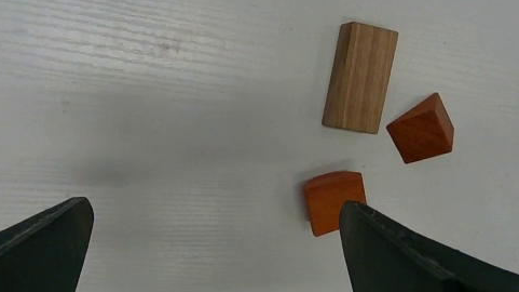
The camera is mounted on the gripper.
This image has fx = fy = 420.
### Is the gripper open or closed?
The gripper is open, with a wide gap between its two fingers.

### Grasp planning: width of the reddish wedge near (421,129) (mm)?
35 mm

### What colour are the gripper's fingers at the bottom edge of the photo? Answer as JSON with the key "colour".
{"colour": "black"}

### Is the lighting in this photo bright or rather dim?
The lighting is rather dim, with soft shadows on the surface.

